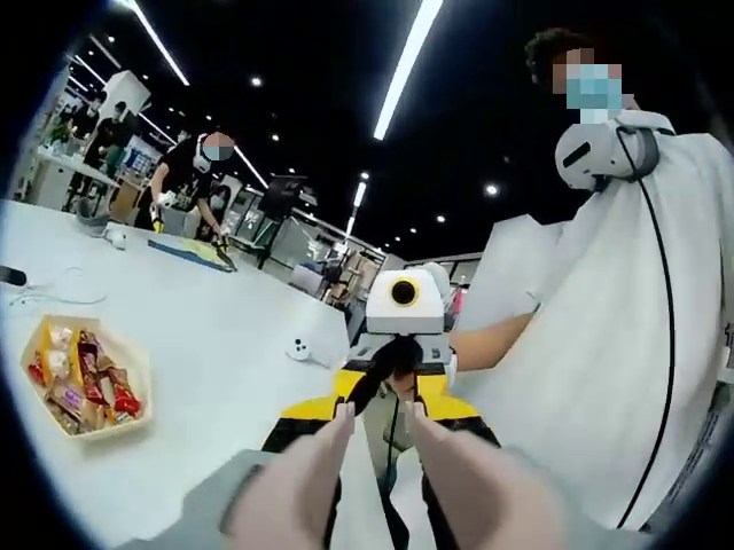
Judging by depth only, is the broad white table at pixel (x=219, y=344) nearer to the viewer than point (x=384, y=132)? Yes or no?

yes

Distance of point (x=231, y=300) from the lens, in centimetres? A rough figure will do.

71

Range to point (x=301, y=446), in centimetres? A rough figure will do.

6

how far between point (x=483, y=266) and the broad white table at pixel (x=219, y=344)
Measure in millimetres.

3067

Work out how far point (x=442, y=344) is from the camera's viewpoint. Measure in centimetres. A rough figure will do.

21

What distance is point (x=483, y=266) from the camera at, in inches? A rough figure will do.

115

